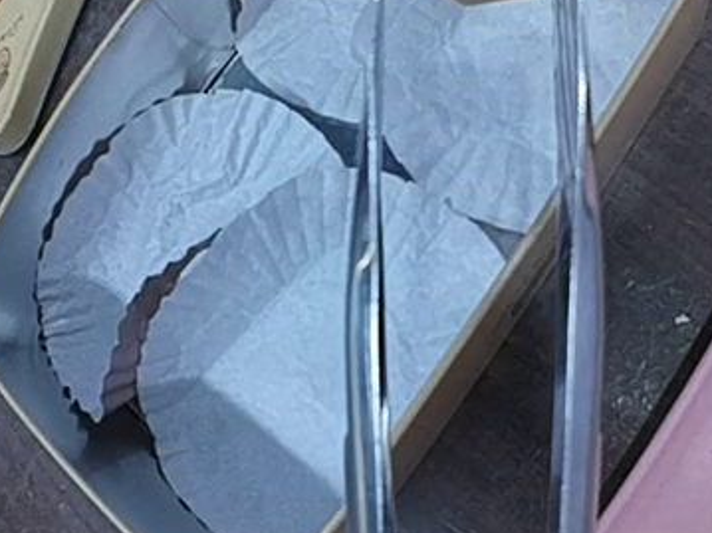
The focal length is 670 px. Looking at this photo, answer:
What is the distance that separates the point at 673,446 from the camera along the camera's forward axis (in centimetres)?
14.1

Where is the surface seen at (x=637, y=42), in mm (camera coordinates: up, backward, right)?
(59, -159, 73)

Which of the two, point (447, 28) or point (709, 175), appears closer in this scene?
point (709, 175)

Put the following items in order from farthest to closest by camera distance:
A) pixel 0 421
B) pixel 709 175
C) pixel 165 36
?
pixel 0 421, pixel 165 36, pixel 709 175

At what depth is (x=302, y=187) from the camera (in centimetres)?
16.3

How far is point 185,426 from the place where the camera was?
0.178 meters

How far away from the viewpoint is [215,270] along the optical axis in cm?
15.8

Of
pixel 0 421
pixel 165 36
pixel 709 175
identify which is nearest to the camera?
pixel 709 175

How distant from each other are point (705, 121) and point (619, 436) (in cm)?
8.4

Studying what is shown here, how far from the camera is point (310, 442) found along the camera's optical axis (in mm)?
168

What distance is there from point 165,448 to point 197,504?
21 millimetres

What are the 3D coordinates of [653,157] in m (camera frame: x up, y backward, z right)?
(0.028, -0.158, 0.075)

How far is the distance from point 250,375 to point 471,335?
7.8 cm

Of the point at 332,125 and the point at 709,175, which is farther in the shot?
the point at 332,125

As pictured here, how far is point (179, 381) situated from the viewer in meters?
0.175

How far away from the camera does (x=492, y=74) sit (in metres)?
0.172

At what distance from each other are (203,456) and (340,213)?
7.4cm

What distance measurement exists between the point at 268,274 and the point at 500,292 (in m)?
0.071

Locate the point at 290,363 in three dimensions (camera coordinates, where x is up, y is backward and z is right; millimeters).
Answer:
(-25, -173, -17)

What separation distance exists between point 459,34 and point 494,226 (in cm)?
5.6

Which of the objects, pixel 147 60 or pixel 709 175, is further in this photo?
pixel 147 60

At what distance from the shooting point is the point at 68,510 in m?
0.195

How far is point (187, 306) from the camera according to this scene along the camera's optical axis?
0.526ft
